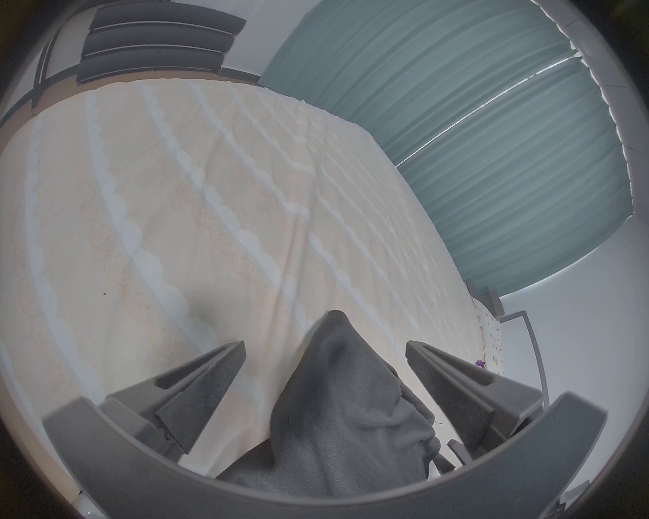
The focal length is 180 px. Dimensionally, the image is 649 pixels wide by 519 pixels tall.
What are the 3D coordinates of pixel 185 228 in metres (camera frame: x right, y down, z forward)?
(-0.103, -0.023, 0.110)

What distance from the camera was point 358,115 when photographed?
1.188 meters

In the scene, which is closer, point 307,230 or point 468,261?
point 307,230

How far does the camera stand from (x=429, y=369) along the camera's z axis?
6.5 centimetres

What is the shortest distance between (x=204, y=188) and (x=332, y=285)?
159mm

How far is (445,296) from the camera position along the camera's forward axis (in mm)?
524

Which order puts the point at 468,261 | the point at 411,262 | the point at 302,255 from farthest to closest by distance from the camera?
1. the point at 468,261
2. the point at 411,262
3. the point at 302,255

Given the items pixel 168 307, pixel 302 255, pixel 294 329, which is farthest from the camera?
pixel 302 255

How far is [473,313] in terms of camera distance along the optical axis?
3.100ft

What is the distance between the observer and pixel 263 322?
0.123 m

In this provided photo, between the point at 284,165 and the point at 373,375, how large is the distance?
269mm

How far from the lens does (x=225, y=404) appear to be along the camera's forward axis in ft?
0.267

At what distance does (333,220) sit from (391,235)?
19.1 cm

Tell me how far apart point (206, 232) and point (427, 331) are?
0.405 meters

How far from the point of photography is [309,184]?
0.236m

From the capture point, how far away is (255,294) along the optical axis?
0.423ft

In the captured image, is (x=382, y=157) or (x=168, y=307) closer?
(x=168, y=307)

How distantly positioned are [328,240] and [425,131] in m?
1.463

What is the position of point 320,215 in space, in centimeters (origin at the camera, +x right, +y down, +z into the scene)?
(-0.3, -5.7, 22.7)

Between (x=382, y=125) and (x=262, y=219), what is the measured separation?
153.0 centimetres

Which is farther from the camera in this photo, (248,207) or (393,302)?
(393,302)

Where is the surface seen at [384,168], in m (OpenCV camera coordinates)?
(0.267, -0.397, 0.690)

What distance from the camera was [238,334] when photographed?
108mm
